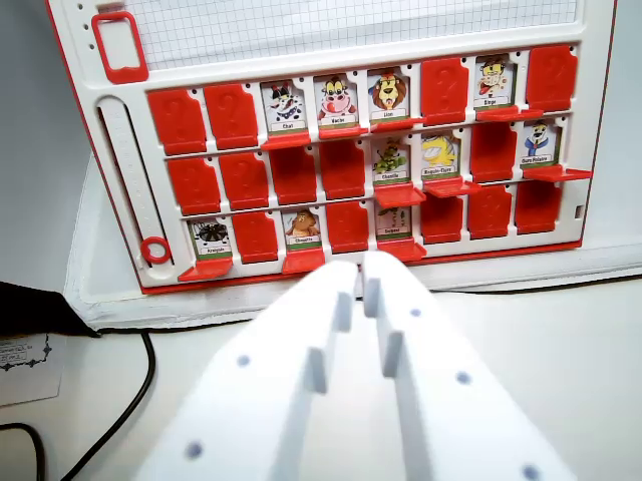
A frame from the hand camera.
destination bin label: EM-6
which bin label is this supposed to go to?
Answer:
EM-6
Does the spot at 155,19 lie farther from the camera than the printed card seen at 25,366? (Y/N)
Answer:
N
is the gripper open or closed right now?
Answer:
closed, or very nearly
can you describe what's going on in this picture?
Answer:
a red and white guessing game board with rows of flip-up panels sits at the top of the view, and some panels are open to show cartoon animal cards. a pale gripper reaches in from the bottom, with a black cable off to the left.
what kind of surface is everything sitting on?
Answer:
a plain white or light gray surface
